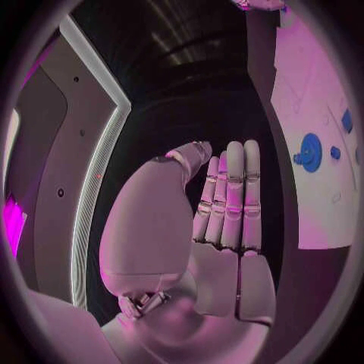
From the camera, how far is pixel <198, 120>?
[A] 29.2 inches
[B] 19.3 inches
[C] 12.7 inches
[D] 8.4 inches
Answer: A
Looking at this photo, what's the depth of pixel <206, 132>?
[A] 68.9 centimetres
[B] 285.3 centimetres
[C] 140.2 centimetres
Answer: A
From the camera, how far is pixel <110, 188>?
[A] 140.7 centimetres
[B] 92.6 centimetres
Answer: B
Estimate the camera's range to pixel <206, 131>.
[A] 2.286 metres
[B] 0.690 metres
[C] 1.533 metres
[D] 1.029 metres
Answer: B
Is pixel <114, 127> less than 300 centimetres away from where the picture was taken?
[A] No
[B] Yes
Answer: B
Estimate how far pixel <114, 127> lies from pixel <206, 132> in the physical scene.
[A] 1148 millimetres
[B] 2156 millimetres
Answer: A
